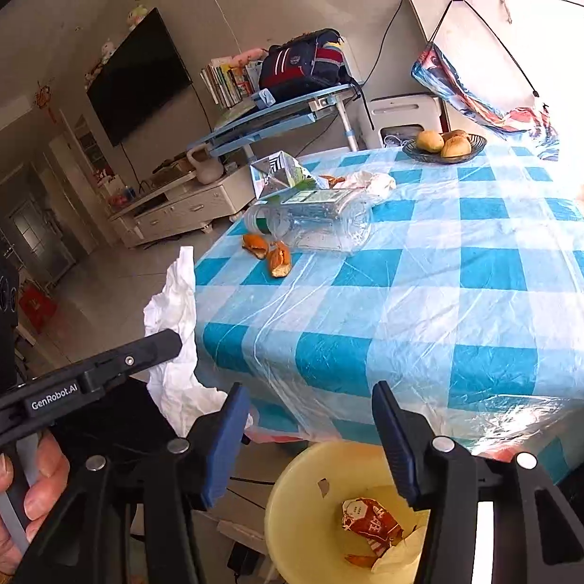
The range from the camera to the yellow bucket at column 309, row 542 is 322 millimeters.
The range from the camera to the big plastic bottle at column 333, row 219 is 260 millimeters.
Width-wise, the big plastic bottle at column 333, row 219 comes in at 62 millimeters.
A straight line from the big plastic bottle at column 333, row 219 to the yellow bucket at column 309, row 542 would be 414 millimeters long.
